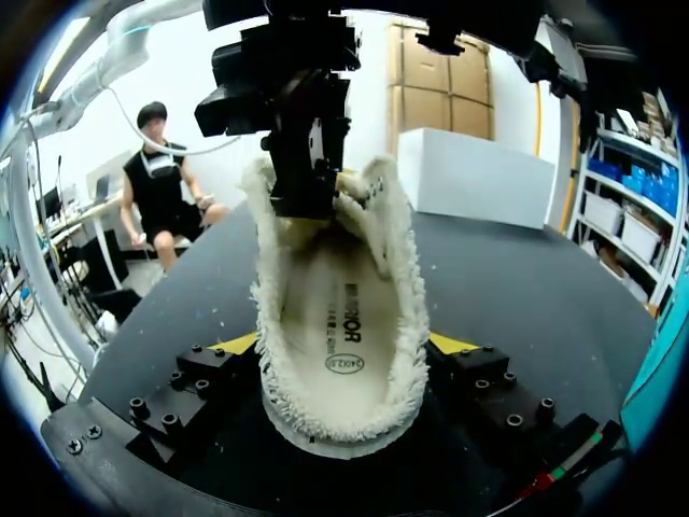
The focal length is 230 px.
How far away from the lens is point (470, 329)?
13.7cm

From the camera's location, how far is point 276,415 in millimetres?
63

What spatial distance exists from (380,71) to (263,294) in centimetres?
168.4

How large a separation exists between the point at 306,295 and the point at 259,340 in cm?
5.4

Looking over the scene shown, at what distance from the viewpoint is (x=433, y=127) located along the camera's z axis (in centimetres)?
124.4

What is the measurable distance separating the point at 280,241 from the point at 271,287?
0.028m

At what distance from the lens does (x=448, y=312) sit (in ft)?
0.506

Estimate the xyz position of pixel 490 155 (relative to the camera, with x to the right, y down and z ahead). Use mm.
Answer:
(243, -167, 296)

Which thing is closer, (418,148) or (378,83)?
(418,148)

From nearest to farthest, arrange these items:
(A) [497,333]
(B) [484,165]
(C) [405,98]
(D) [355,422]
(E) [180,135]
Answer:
(D) [355,422] < (A) [497,333] < (B) [484,165] < (C) [405,98] < (E) [180,135]

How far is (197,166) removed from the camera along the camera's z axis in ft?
4.821

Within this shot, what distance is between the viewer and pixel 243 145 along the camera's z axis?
4.712 feet

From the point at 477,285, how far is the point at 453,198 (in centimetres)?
21.5

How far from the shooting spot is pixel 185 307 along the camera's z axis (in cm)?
15.1

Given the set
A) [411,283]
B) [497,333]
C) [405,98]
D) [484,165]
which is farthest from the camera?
[405,98]

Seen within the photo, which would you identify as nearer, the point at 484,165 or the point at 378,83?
the point at 484,165

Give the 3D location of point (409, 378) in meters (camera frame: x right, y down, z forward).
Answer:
(0.023, 0.043, 0.069)

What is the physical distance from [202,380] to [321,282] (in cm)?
9.2

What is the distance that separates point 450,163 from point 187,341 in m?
0.399

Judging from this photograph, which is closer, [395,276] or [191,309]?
[395,276]

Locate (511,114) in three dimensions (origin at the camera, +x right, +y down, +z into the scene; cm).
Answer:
(119.1, -100.4, 105.5)

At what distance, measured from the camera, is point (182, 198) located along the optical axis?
43.58 inches

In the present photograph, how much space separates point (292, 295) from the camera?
5.11 inches
